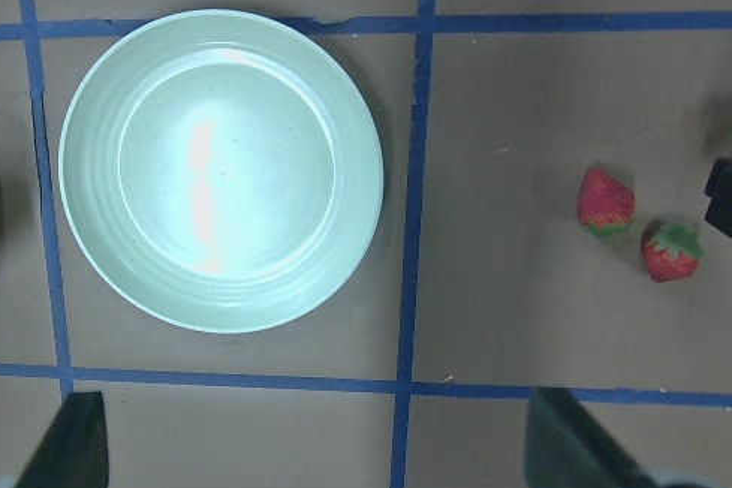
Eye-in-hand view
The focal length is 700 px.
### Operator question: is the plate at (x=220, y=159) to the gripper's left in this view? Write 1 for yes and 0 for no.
1

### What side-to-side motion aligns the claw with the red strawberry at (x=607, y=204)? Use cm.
It comes to 17.7 centimeters right.

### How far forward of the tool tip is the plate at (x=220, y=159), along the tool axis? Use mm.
About 287 millimeters.

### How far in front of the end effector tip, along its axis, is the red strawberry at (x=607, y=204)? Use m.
Something like 0.249 meters.

